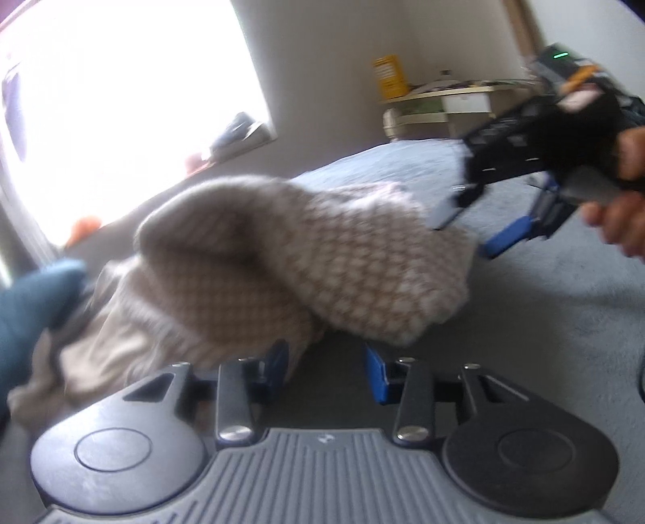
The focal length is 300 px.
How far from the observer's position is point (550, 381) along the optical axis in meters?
0.17

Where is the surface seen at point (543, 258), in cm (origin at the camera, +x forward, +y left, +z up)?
(28.4, -25.5, 2.1)

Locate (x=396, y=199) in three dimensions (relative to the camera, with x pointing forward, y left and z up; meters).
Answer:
(0.319, -0.079, 0.085)

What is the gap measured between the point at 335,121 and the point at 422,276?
69.25 inches

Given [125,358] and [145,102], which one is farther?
[145,102]

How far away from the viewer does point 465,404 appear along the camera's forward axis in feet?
0.27

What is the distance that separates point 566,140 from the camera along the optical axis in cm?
14.5

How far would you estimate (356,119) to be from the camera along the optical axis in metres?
1.75

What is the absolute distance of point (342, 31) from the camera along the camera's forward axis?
59.05 inches

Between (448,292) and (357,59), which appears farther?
(357,59)

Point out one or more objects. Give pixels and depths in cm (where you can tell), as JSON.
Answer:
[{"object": "beige-and-white checked knit sweater", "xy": [306, 258], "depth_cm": 26.4}, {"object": "cream garment", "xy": [101, 355], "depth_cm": 32.3}, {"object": "desk", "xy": [452, 101], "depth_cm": 137.2}, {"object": "grey bed cover", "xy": [524, 347], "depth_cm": 20.4}, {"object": "teal pillow", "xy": [28, 306]}]

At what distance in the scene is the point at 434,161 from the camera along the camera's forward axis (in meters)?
0.74

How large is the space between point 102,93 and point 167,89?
22.14 inches

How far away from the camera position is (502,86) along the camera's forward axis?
107.2 centimetres

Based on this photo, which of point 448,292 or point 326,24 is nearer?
point 448,292

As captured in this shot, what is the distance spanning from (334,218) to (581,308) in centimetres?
25.7

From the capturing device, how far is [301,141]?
1689 mm

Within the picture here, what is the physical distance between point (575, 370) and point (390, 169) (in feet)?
2.33
